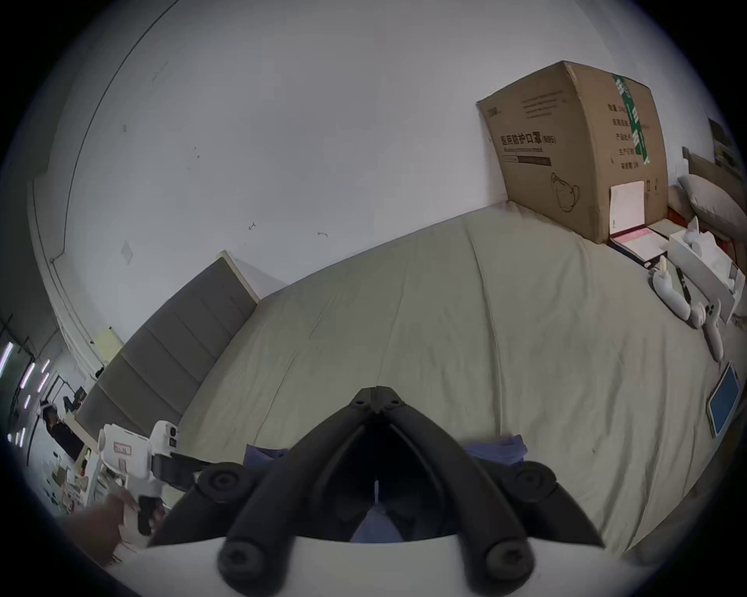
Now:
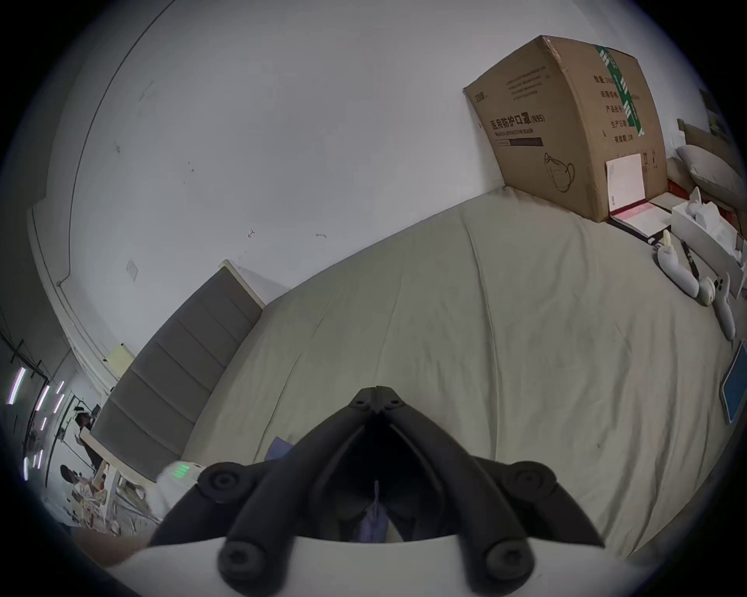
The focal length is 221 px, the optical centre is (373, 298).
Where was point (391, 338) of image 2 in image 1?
[394, 341]
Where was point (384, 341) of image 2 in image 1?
[387, 344]
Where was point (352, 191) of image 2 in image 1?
[358, 193]
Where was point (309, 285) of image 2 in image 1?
[307, 283]
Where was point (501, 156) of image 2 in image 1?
[507, 171]
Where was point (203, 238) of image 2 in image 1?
[203, 226]
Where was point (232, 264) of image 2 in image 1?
[229, 255]
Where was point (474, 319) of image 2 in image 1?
[478, 327]
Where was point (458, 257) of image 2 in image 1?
[462, 266]
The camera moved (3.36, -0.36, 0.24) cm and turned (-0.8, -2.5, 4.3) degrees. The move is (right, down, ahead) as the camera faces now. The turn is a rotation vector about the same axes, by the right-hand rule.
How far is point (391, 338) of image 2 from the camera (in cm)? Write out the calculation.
In image 1: (394, 341)
Lens distortion: small
With the camera's turn undone = (394, 341) rotated by (0.8, 2.5, -4.3) degrees = (407, 336)
Disparity in x = 407 - 391 = 16 px
Pixels from centre = 407 - 373 = 34 px
Depth = (focal length * move right - pixels from centre * move ahead) / disparity = (221 * 3.36 - 34 * 0.24) / 16 = (742.56 - 8.16) / 16 = 734.4 / 16 = 45.9 cm
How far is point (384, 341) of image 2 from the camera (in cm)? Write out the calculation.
In image 1: (387, 344)
Lens distortion: small
With the camera's turn undone = (387, 344) rotated by (0.8, 2.5, -4.3) degrees = (400, 339)
Disparity in x = 400 - 384 = 16 px
Pixels from centre = 400 - 373 = 27 px
Depth = (focal length * move right - pixels from centre * move ahead) / disparity = (221 * 3.36 - 27 * 0.24) / 16 = (742.56 - 6.48) / 16 = 736.08 / 16 = 46.0 cm
